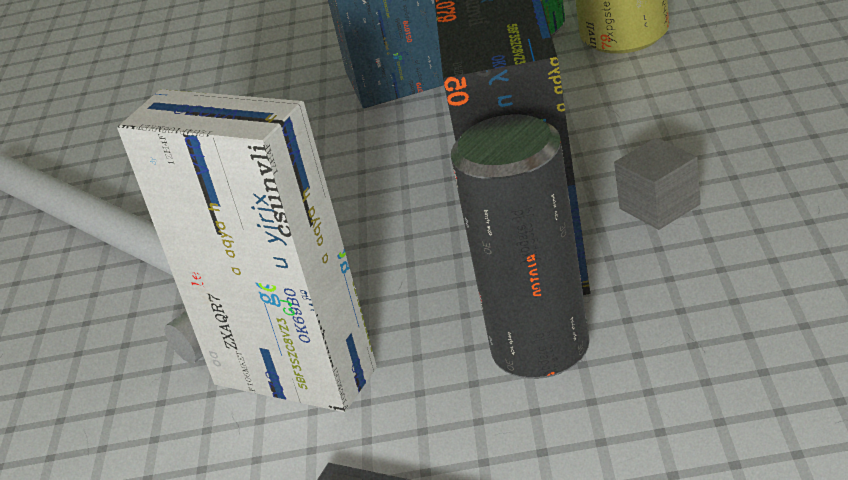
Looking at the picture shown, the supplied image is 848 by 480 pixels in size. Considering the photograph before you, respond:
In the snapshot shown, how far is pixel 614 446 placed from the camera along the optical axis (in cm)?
61.1

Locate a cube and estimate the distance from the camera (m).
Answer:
(657,183), 0.727 m

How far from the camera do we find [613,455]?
1.990 feet

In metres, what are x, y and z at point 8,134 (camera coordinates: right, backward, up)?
(-0.332, -1.007, 0.084)

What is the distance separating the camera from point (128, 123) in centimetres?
60.8

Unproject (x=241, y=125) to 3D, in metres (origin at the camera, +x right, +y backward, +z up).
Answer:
(-0.085, -0.585, 0.053)

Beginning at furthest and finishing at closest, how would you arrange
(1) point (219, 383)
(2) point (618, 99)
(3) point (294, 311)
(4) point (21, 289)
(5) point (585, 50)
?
(5) point (585, 50) → (2) point (618, 99) → (4) point (21, 289) → (1) point (219, 383) → (3) point (294, 311)

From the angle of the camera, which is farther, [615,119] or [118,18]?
[118,18]

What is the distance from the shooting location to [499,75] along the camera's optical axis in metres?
0.627

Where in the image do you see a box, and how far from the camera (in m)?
[252,243], 0.616 m

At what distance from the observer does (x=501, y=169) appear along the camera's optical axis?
583 mm

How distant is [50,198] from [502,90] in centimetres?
38.0

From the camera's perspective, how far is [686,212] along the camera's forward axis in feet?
2.471

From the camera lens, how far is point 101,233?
2.717 ft

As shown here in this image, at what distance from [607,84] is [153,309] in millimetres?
354

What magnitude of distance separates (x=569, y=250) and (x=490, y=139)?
0.069 meters

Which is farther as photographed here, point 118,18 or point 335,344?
point 118,18

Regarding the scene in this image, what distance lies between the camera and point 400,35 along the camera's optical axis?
0.907 metres

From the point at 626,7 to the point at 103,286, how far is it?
41.1 cm
